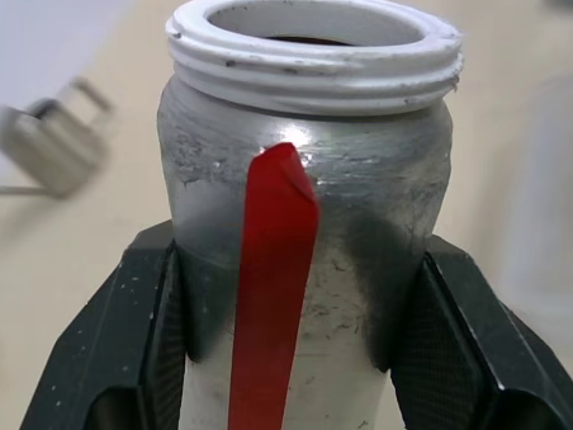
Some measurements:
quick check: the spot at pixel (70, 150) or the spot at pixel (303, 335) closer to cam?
I'd say the spot at pixel (303, 335).

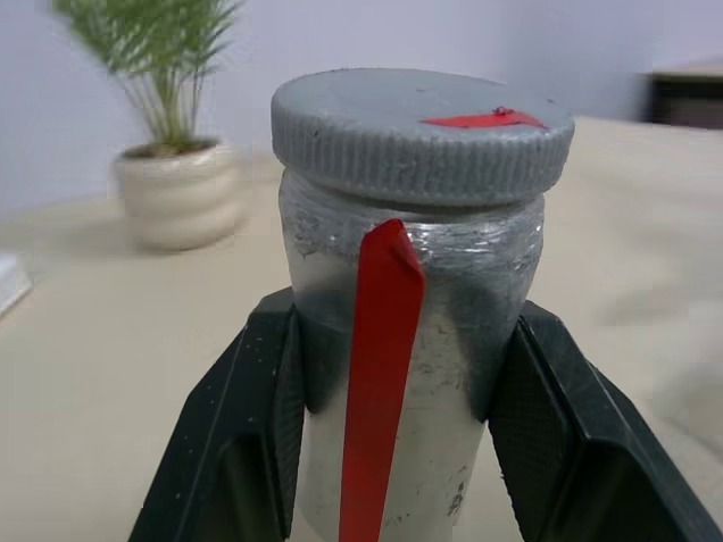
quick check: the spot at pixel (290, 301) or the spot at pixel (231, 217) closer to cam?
I'd say the spot at pixel (290, 301).

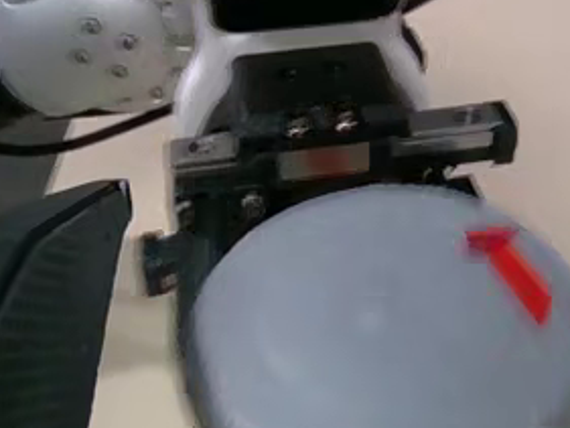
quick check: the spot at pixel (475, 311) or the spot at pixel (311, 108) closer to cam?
I'd say the spot at pixel (475, 311).

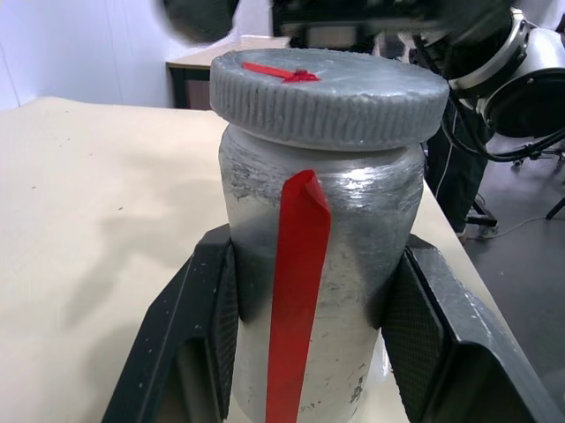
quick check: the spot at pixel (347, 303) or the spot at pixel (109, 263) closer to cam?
I'd say the spot at pixel (347, 303).

